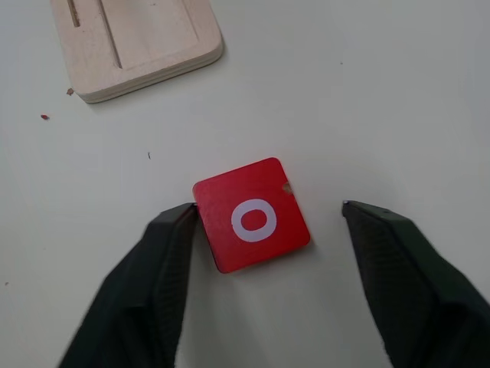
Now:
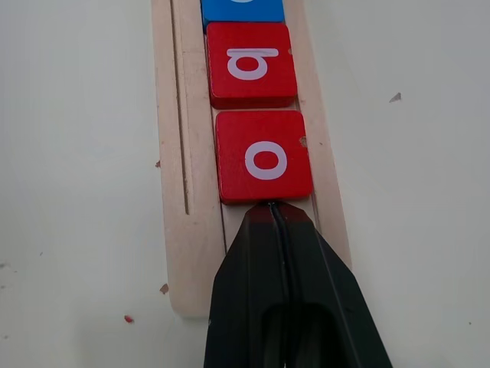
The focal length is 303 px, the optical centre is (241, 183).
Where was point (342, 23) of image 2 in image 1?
out of view
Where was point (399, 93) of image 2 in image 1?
out of view
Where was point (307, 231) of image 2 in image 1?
on the gripper
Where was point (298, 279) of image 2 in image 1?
on the gripper
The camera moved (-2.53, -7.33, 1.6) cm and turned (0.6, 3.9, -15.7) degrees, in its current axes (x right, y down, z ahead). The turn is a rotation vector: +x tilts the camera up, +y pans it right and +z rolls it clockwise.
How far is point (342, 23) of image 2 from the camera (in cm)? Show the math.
Match in image 1: out of view, so can't triangulate
Depth by eye ≈ 12.4 cm
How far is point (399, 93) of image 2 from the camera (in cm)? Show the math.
Match in image 1: out of view, so can't triangulate
Depth by eye ≈ 12.0 cm
